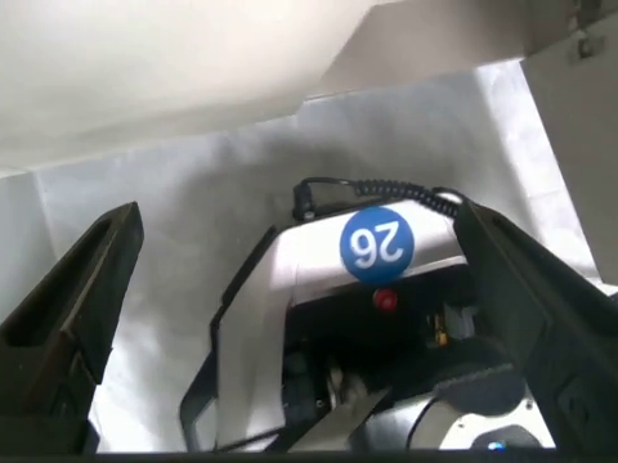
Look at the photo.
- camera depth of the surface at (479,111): 0.806 metres
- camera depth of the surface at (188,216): 0.721 metres
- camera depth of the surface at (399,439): 0.347 metres
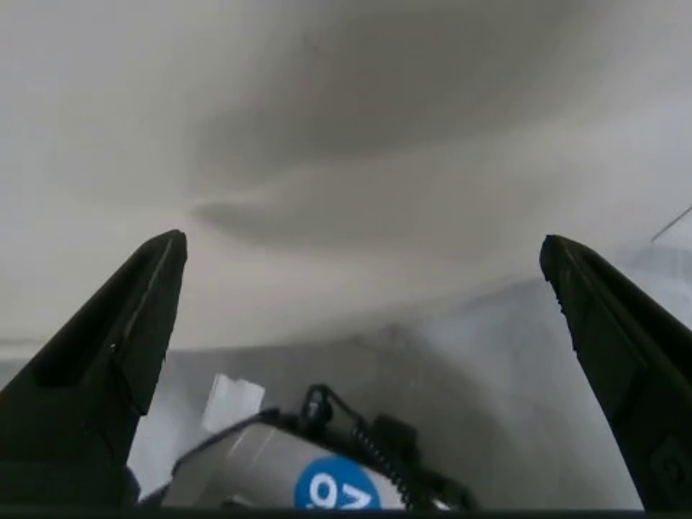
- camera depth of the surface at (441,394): 0.699 metres
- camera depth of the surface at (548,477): 0.635 metres
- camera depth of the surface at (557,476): 0.631 metres
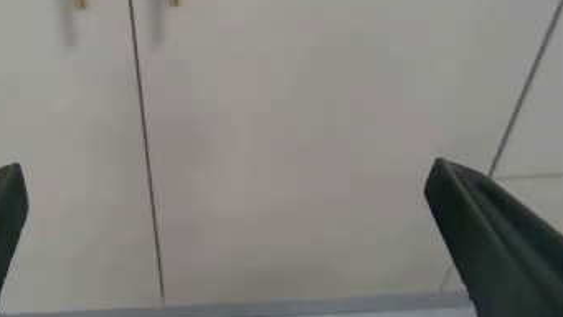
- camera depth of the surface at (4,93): 0.534 metres
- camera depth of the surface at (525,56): 0.614 metres
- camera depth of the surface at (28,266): 0.693 metres
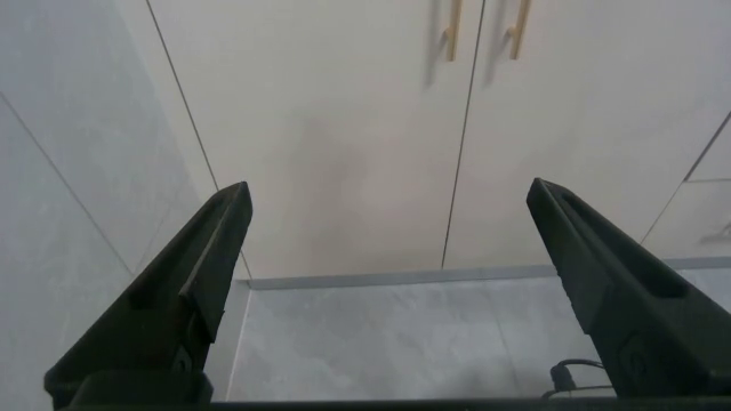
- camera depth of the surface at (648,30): 0.490 metres
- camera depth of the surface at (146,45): 0.458 metres
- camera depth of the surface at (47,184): 0.325 metres
